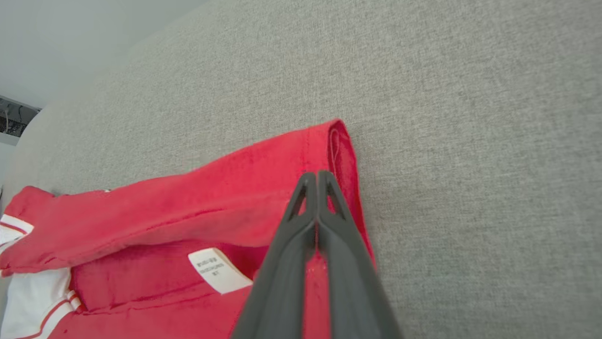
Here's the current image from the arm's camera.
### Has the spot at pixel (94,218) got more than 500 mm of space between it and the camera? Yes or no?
No

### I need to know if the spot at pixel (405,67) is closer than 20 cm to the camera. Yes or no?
Yes

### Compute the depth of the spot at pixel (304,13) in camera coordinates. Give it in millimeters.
Roughly 216 mm

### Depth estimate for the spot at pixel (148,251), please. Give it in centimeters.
Roughly 20.5 cm

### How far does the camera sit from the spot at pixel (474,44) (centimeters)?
Roughly 14.7 cm

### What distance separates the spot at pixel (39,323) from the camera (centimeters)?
Roughly 25.6 cm

